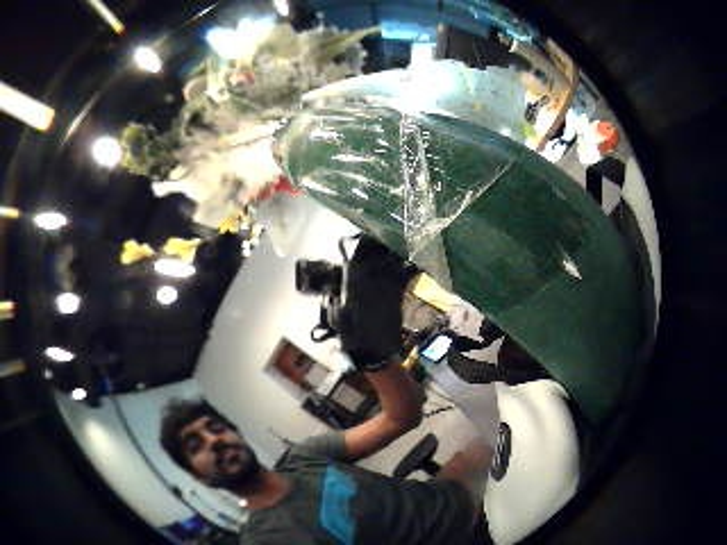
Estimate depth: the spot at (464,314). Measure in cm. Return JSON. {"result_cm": 55.9}
